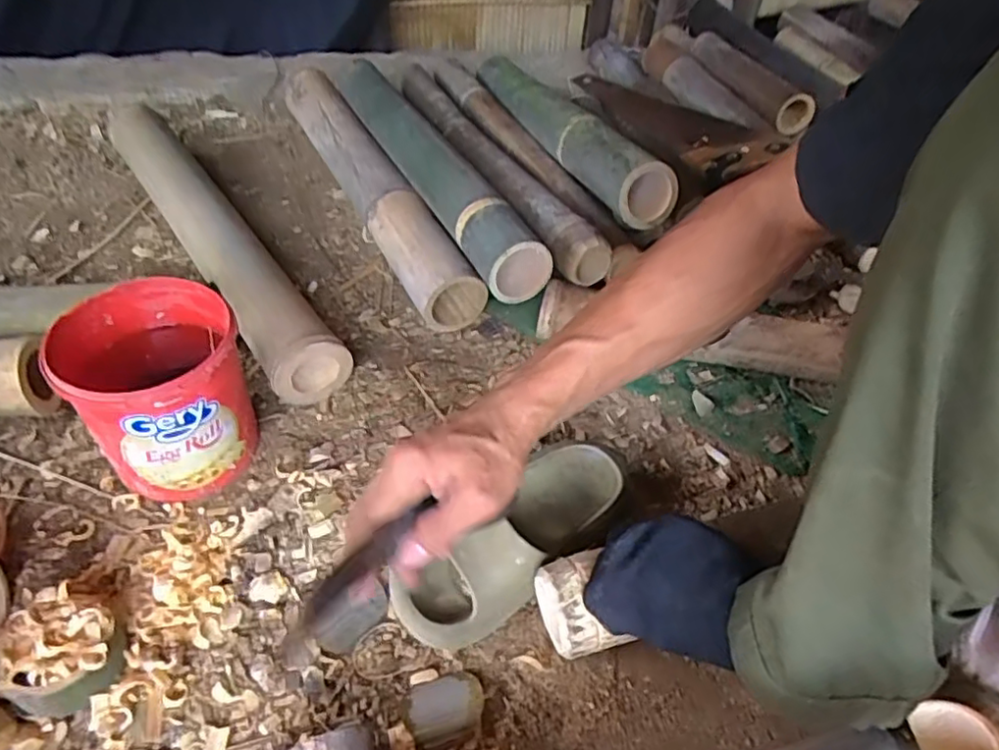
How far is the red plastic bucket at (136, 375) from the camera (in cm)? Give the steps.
Opposite edges: (154, 276), (154, 500)
Real size ≈ 20.5 cm
Size in the image = 500 - 276 = 224 px
Focal length ≈ 640 px
Depth = focal length · real size / size in the image = 640 · 20.5 / 224 = 58.6 cm
